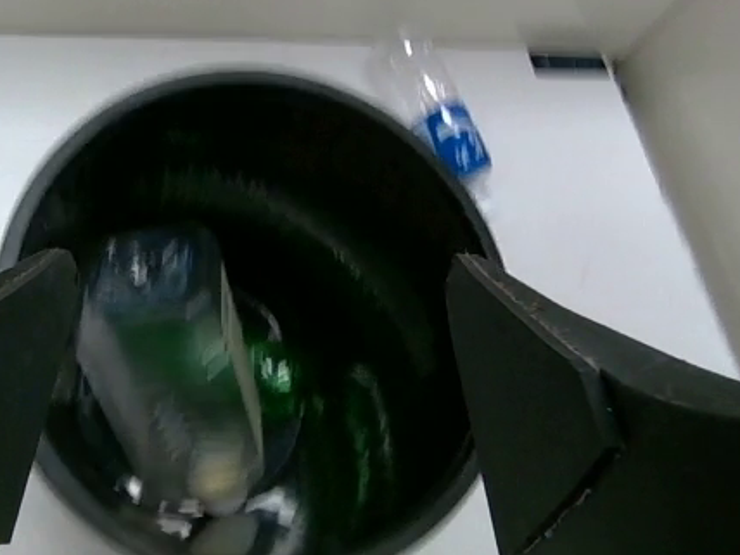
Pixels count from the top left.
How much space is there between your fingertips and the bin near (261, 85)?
about 23.9 centimeters
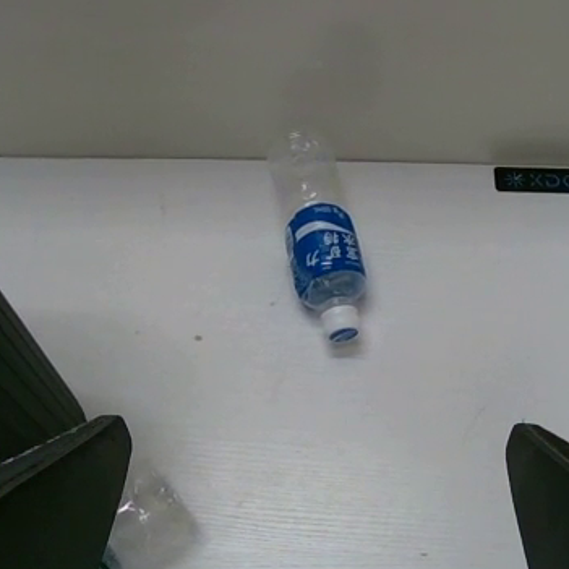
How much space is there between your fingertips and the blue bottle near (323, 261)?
about 39.5 centimeters
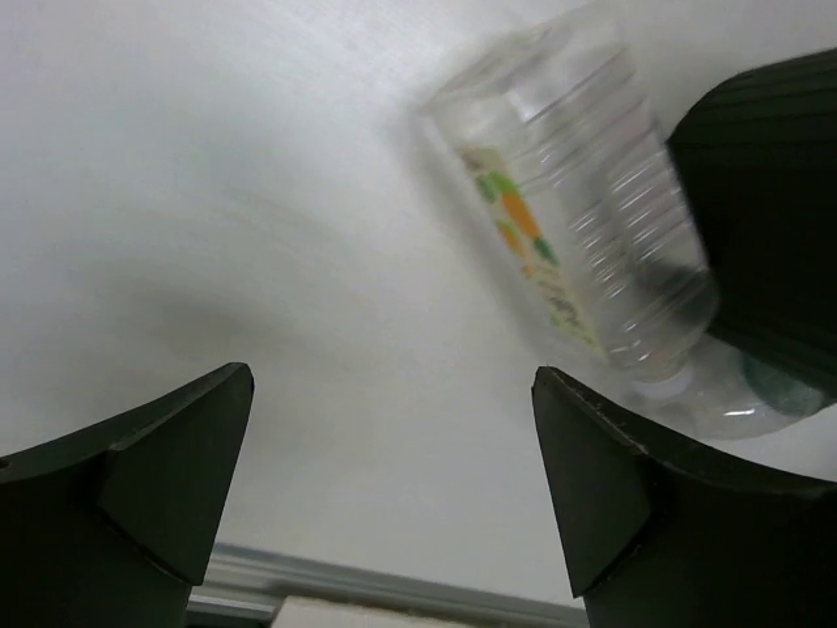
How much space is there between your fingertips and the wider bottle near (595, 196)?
about 15.0 centimeters
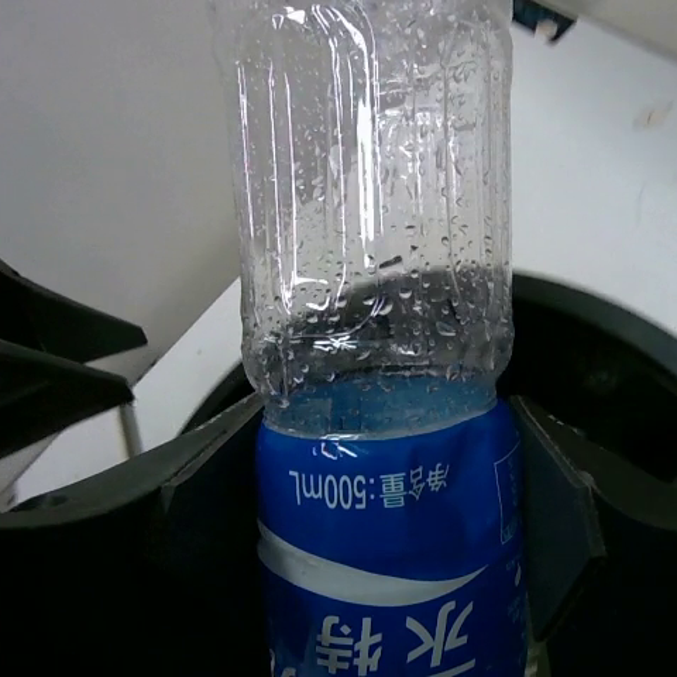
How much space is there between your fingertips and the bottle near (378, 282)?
about 5.2 centimeters
